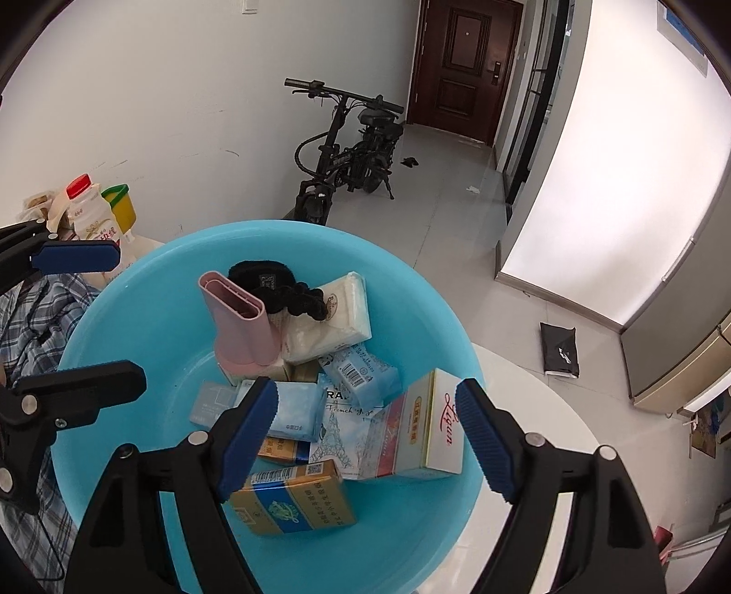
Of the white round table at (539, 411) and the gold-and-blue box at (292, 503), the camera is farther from the white round table.
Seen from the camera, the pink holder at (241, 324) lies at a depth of 16.6 cm.
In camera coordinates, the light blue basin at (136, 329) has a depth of 18.7 cm.
